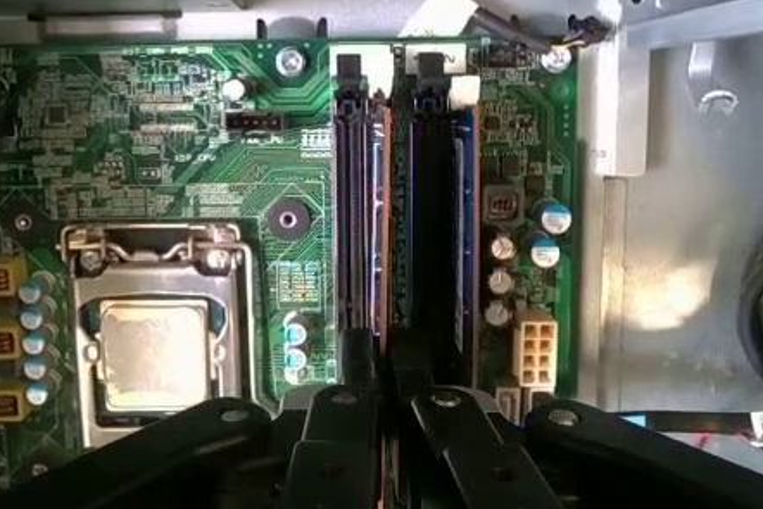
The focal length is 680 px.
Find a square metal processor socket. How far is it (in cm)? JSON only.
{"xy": [154, 340], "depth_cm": 19.1}
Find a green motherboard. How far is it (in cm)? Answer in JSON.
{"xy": [42, 249], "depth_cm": 19.3}
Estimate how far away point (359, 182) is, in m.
0.17
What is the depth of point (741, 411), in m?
0.21
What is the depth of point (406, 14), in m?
0.19
